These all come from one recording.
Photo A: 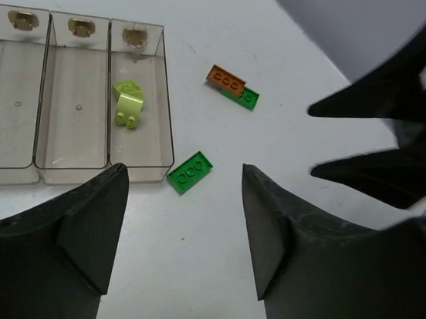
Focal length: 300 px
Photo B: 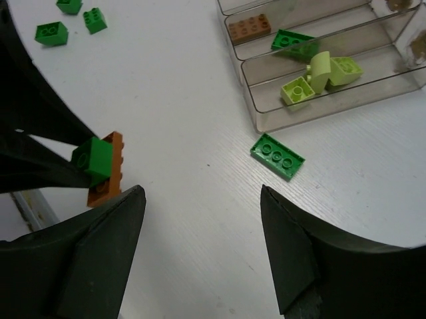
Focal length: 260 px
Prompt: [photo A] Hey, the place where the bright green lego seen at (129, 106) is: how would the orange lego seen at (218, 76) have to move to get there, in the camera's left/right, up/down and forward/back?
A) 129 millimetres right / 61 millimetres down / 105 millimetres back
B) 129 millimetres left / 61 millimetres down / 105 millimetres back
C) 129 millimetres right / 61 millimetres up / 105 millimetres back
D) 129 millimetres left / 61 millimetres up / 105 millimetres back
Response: B)

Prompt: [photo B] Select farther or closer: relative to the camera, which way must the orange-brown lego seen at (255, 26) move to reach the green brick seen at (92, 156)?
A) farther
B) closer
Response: B)

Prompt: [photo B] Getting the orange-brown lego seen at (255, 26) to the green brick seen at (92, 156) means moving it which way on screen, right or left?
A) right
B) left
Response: B)

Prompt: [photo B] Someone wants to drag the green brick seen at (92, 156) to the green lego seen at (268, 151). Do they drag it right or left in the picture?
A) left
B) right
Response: B)

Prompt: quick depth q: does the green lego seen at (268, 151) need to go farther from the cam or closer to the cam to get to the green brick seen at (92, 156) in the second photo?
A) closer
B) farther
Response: A)

